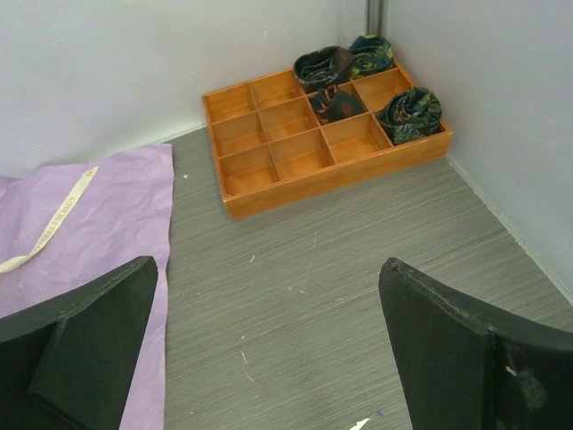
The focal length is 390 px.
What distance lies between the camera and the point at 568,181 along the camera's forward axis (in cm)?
41.3

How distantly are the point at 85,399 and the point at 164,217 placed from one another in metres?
0.539

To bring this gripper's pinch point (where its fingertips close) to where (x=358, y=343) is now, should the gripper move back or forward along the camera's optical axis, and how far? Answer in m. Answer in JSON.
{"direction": "forward", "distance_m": 0.311}

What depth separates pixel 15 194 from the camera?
67.7cm

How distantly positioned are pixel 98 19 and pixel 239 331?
0.489 m

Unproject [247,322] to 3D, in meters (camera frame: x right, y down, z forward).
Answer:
(-0.050, 0.138, 0.494)

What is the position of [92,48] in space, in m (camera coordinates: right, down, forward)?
(-0.297, -0.255, 0.582)

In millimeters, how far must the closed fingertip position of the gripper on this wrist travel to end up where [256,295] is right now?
377

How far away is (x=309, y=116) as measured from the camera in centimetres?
65.2

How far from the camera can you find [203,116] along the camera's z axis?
0.735 metres

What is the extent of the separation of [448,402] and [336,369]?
1.239 ft

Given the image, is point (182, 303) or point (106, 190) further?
point (106, 190)

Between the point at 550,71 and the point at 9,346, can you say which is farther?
the point at 550,71

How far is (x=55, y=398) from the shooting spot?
0.079 meters

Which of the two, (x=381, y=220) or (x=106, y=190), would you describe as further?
(x=106, y=190)

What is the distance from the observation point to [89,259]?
58.5cm

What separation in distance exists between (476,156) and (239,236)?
1.161 ft

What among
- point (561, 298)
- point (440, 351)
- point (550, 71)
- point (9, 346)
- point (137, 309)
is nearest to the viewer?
point (9, 346)

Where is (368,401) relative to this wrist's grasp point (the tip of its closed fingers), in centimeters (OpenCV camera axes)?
(9.8, 18.4, 27.4)

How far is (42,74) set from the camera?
1.915ft

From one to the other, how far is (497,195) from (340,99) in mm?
266

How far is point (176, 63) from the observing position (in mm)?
645

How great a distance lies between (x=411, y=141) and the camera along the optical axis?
56.7 cm

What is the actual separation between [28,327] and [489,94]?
0.532m

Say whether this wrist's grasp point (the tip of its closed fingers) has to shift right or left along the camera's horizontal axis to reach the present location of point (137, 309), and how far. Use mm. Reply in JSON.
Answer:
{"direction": "left", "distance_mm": 42}

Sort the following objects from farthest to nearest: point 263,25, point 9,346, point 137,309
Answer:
point 263,25 → point 137,309 → point 9,346

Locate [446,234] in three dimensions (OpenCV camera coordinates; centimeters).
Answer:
(21.5, 2.6, 52.7)
